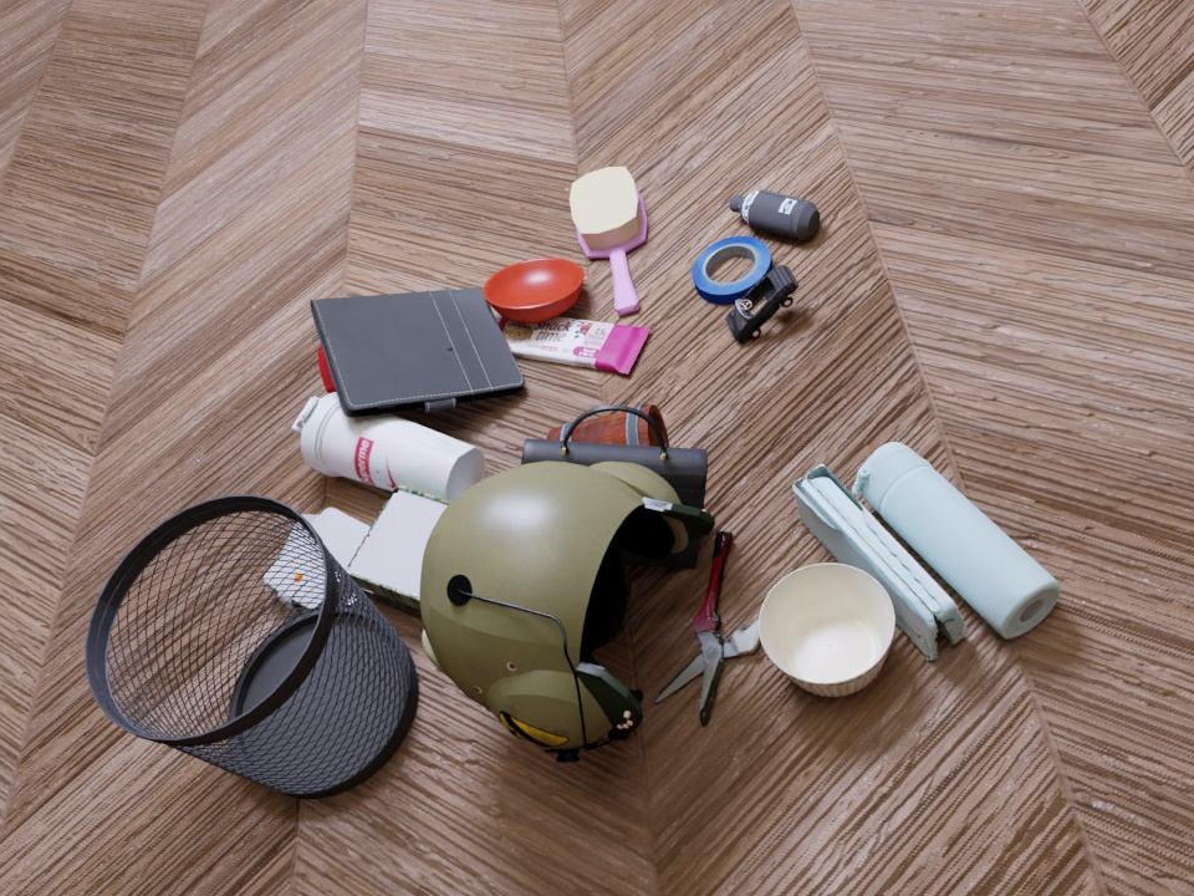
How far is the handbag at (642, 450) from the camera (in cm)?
104.5
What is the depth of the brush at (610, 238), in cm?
139.1
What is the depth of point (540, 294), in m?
1.343
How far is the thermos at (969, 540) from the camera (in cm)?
101.6
